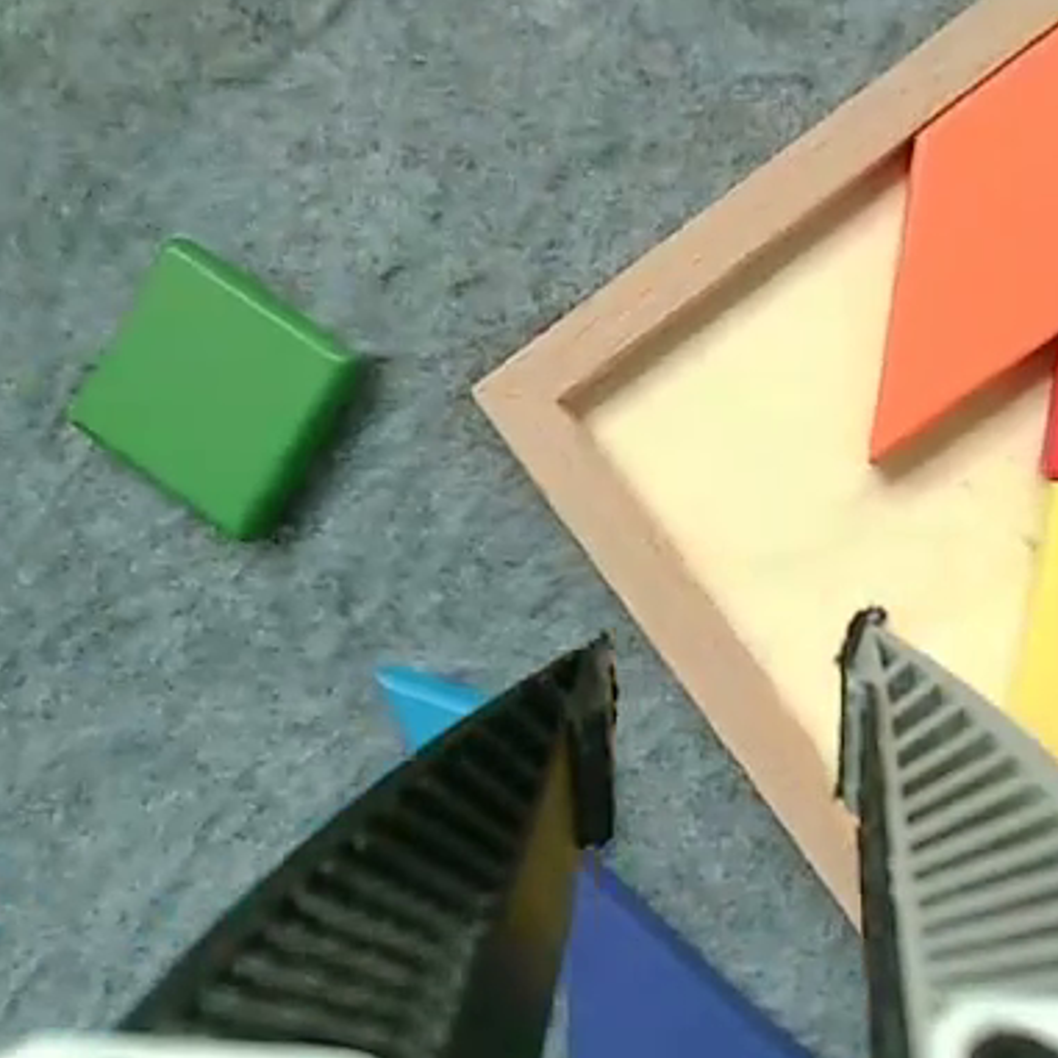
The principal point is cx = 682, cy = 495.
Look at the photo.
I need the 3D location of the green square in the camera's coordinate frame (x right, y down, z forward). What is it in centimeters?
[-7.3, -1.6, 19.8]
